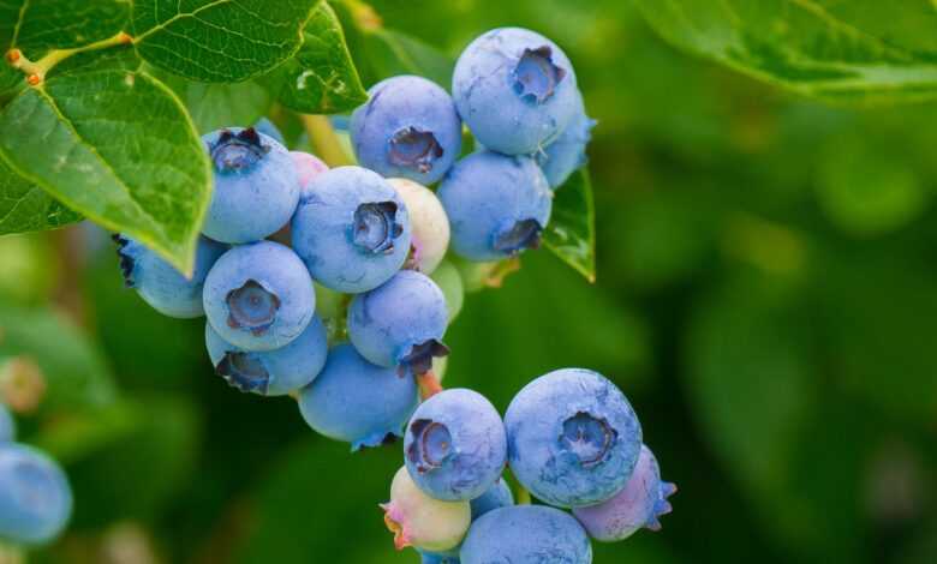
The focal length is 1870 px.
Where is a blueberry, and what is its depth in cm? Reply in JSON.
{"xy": [572, 438], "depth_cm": 21.6}
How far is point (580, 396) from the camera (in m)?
0.215
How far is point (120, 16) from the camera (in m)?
0.221
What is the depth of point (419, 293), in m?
0.227
